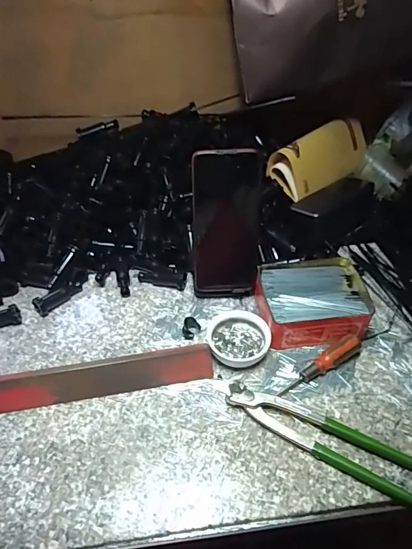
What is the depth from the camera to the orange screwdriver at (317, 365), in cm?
45.6
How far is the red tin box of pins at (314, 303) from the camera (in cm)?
50.2
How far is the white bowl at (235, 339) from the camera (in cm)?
48.2
